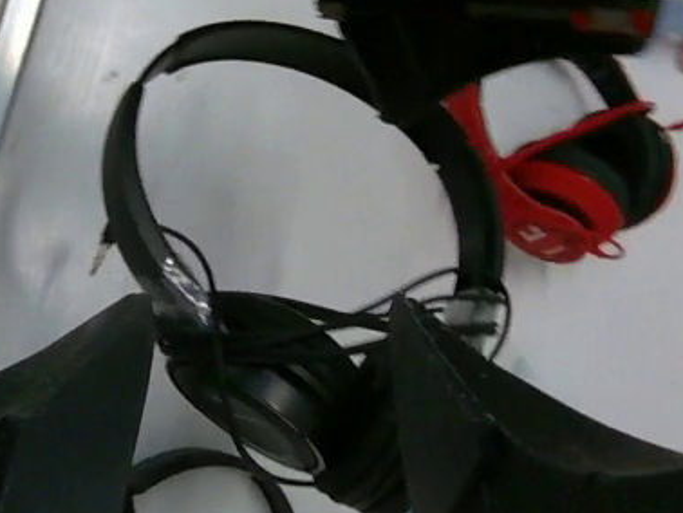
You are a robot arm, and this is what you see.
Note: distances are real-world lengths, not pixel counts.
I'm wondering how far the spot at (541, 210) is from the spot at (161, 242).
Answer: They're about 30 cm apart.
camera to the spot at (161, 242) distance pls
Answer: About 23 cm from the camera.
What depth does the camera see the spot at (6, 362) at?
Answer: Its depth is about 35 cm.
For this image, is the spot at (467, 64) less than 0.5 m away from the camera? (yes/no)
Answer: Yes
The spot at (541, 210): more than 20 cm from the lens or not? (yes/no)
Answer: Yes
